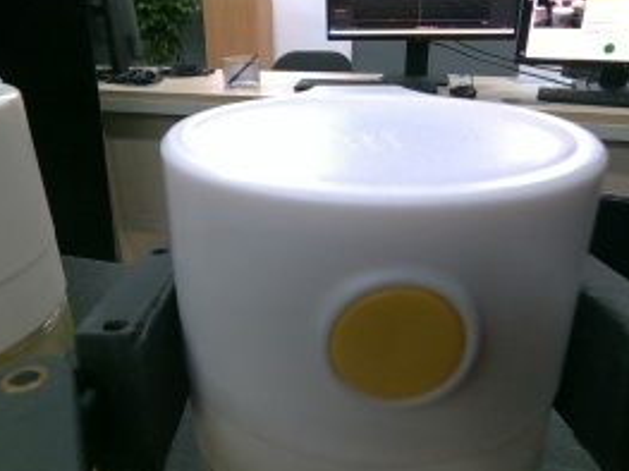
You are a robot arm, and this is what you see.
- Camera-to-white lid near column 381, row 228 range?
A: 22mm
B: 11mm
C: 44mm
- C: 44mm
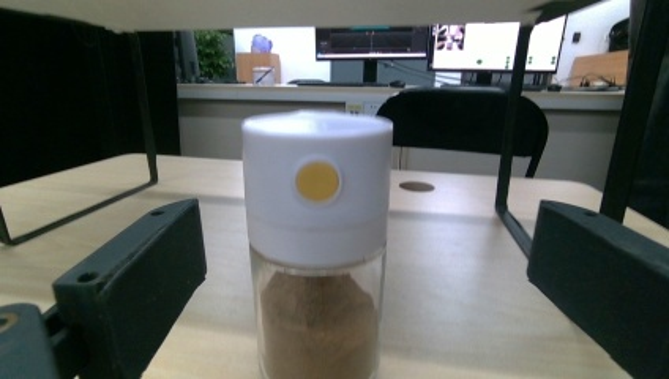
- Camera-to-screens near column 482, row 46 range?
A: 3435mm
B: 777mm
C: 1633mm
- C: 1633mm
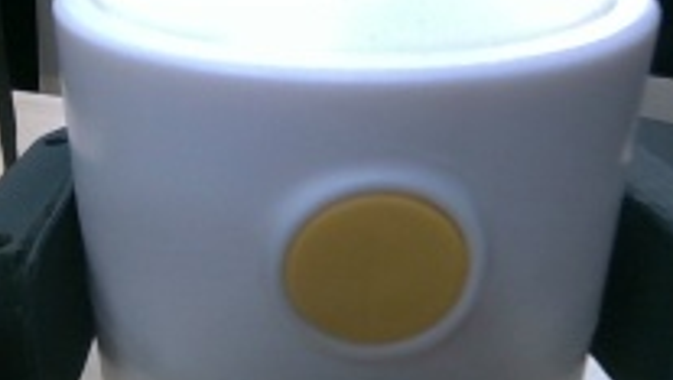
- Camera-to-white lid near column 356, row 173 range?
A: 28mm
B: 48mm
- B: 48mm
